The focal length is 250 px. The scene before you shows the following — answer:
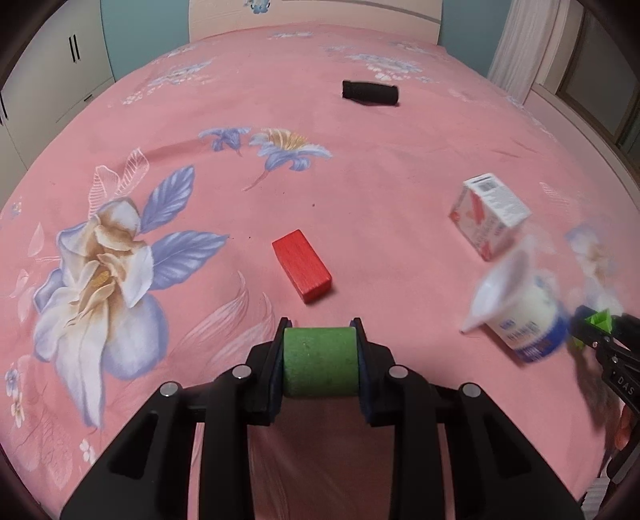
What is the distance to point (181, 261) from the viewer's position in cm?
14.9

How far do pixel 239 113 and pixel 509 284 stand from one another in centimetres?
32.8

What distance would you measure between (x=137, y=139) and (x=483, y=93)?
868 millimetres

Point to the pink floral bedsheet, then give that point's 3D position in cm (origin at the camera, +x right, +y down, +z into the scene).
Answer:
(380, 180), at (5.1, -7.5, 20.1)

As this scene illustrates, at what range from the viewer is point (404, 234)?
17.6 cm

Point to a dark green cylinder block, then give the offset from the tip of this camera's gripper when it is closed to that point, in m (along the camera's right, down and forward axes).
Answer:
(320, 362), offset (-0.001, 0.002, -0.041)

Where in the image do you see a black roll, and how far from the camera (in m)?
(369, 93), 0.288 m

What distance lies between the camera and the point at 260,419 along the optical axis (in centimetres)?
6.4

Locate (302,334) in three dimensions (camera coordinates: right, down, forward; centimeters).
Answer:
(-0.8, 2.7, 9.6)

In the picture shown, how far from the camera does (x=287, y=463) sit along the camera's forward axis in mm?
94

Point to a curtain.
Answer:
(524, 43)

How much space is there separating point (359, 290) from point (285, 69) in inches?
19.43

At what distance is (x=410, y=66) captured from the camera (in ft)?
1.66

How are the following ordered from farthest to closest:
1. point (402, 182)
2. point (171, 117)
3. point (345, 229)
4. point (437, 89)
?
point (437, 89) → point (171, 117) → point (402, 182) → point (345, 229)

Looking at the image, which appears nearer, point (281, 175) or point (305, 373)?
point (305, 373)

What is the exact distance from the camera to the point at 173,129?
0.23 m

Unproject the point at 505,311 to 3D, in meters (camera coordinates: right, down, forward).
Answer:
(0.104, 0.025, 0.109)

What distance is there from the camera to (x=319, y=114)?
0.26 meters

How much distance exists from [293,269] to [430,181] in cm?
16.5

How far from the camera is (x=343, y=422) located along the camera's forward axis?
4.28 inches

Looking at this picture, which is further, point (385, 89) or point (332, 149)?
point (385, 89)

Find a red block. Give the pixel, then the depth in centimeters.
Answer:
(302, 265), 14.1 centimeters
